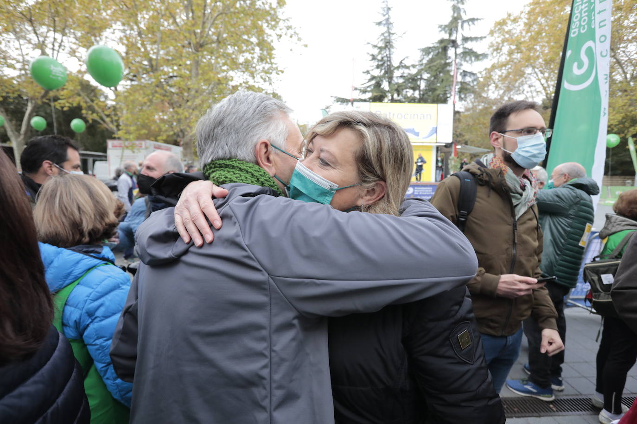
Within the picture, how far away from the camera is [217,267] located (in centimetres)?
94

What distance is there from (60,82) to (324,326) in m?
8.74

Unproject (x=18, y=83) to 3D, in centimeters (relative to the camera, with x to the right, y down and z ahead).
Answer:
(-1020, -437, 1247)

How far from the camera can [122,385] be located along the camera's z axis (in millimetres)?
1666

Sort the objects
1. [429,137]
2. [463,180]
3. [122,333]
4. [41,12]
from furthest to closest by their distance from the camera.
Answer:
1. [429,137]
2. [41,12]
3. [463,180]
4. [122,333]

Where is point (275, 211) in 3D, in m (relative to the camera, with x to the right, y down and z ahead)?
(-0.11, 0.00, 0.96)

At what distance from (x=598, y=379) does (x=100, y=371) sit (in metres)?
4.06

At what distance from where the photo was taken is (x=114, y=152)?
1842cm

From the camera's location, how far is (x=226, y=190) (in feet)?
3.68

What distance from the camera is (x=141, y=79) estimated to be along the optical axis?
47.2 ft

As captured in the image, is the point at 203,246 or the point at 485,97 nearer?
the point at 203,246

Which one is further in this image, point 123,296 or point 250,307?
point 123,296

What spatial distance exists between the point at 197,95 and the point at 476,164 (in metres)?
13.9

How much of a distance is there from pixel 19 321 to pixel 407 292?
89cm

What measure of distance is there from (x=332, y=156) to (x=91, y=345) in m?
1.36

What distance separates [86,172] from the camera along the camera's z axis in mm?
27109

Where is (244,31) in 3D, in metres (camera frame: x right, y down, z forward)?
(-2.88, -7.06, 14.30)

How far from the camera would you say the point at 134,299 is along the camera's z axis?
52.6 inches

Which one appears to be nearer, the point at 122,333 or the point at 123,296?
the point at 122,333

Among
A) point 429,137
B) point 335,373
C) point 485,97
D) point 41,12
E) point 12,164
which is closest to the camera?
point 12,164

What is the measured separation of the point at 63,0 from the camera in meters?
10.0

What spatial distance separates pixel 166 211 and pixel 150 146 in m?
17.4

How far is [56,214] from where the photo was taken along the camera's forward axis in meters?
1.88
